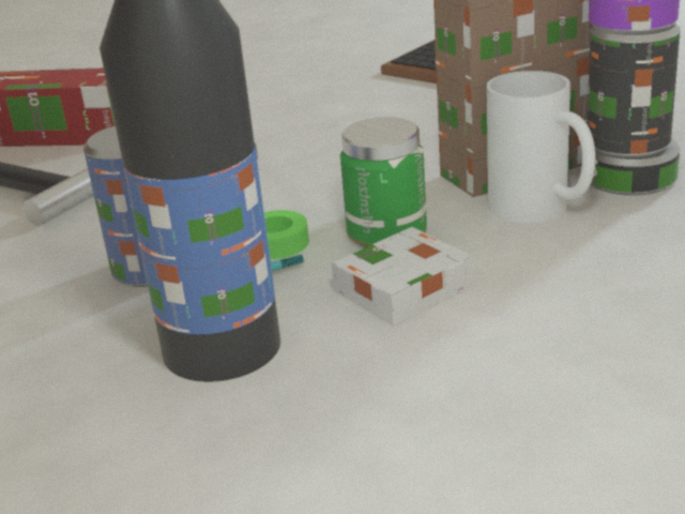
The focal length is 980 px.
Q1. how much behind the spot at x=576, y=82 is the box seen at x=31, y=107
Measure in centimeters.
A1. 19.5 centimetres.

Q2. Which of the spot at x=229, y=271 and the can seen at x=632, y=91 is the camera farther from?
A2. The can seen at x=632, y=91.

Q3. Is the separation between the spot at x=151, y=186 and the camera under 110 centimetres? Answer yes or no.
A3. Yes.

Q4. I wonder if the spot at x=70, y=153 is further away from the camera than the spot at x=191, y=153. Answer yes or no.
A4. Yes.

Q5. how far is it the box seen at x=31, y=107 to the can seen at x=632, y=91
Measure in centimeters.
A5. 65.2 centimetres.

